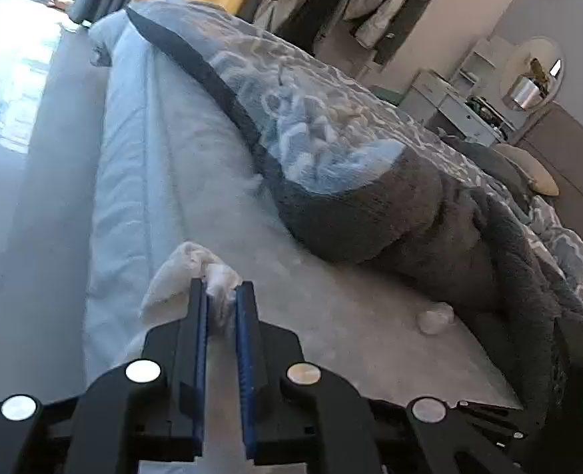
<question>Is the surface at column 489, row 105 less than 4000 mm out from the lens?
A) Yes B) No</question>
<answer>A</answer>
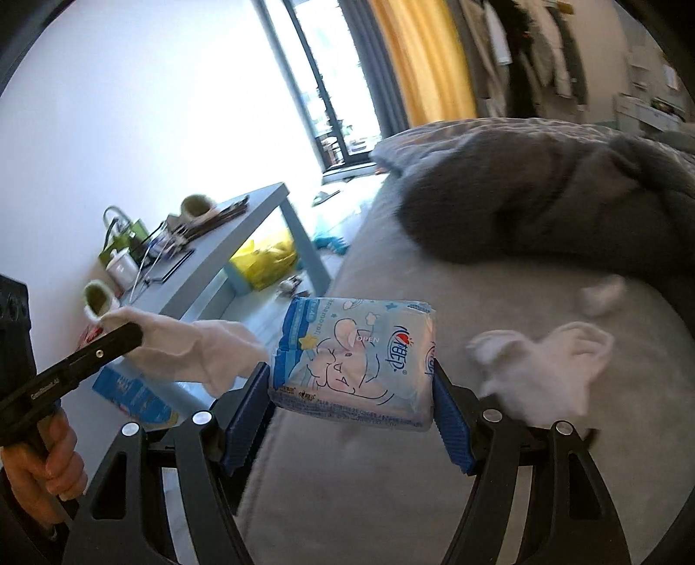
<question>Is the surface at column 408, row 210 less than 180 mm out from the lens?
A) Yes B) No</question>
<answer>B</answer>
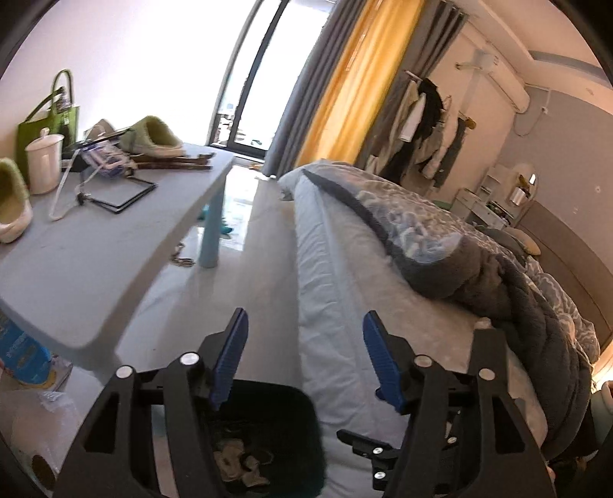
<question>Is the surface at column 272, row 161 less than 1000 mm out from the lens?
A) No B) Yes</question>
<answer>A</answer>
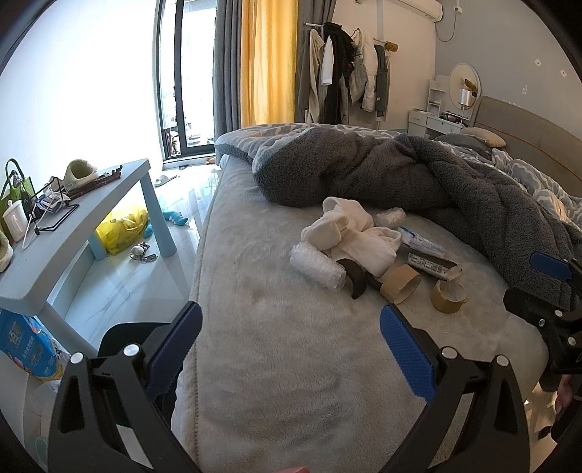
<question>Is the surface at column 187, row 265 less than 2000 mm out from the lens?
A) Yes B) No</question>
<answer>A</answer>
